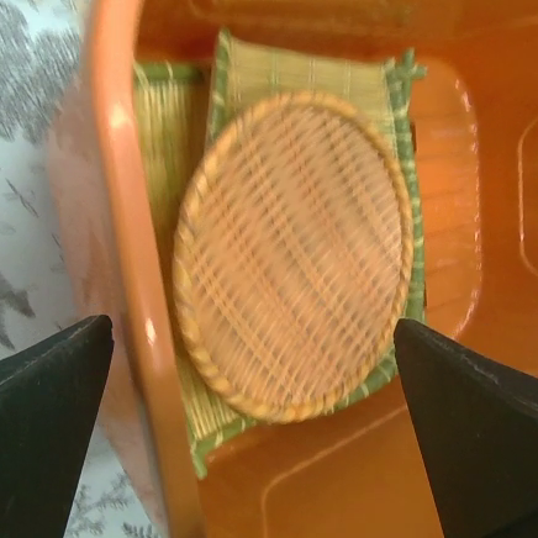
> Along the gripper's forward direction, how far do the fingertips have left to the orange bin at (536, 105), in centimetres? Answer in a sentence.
In the gripper's forward direction, the gap from the tips to the orange bin at (536, 105) measures 25.1 cm.
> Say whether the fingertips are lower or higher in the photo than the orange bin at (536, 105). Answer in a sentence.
The fingertips are lower in the photo.
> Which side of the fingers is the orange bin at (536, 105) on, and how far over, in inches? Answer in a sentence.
Centering the tool tip on the orange bin at (536, 105) calls for a sideways translation of 8.4 in to the right.
